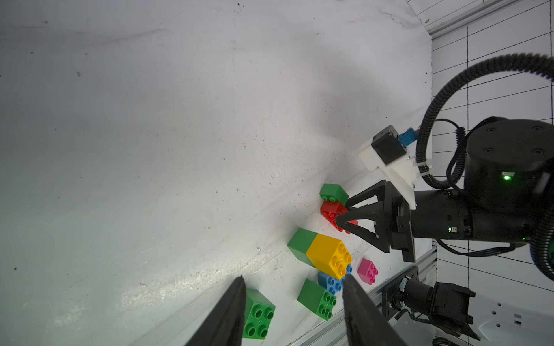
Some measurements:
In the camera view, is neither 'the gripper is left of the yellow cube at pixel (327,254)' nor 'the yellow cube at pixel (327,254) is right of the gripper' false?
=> yes
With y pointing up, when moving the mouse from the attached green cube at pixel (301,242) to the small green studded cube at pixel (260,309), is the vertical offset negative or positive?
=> negative
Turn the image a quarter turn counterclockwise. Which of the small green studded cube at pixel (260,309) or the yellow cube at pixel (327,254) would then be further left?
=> the yellow cube
